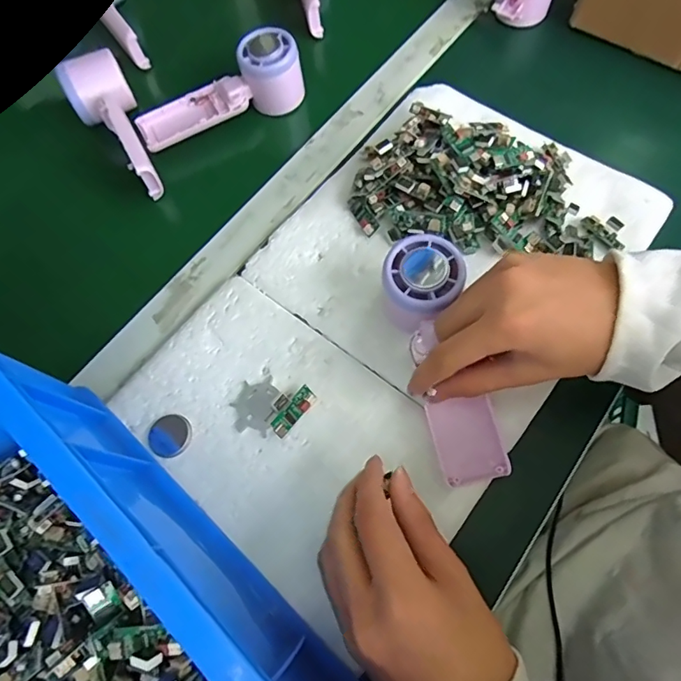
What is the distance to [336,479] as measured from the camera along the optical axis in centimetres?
32.9

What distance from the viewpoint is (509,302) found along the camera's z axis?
0.26 m

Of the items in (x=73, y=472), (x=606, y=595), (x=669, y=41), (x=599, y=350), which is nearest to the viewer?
(x=73, y=472)

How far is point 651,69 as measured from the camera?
47.4 cm

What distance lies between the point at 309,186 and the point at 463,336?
233 millimetres

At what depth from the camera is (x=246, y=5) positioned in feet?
2.52

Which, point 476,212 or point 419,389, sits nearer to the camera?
point 419,389

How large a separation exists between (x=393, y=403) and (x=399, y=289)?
0.276 feet

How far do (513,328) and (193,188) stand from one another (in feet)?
1.21

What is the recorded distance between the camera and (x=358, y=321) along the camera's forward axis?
0.37 m

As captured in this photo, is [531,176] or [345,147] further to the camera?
[345,147]

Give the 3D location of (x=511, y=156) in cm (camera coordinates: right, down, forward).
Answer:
(13.9, -14.9, 39.0)

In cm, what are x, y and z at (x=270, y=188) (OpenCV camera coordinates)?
(-6.4, -13.8, 43.6)

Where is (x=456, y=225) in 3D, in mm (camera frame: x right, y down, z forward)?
(91, -90, 379)

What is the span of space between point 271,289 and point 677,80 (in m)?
0.44

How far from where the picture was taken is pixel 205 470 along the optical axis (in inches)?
13.10

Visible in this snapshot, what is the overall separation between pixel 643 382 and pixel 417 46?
0.40m

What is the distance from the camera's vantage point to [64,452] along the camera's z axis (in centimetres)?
21.8

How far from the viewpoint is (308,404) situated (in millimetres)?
341

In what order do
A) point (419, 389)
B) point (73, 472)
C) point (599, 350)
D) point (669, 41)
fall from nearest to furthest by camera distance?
point (73, 472), point (599, 350), point (419, 389), point (669, 41)

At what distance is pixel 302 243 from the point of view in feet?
1.32

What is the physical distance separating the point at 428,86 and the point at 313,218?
0.18 metres

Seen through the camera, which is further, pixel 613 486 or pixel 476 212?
pixel 613 486
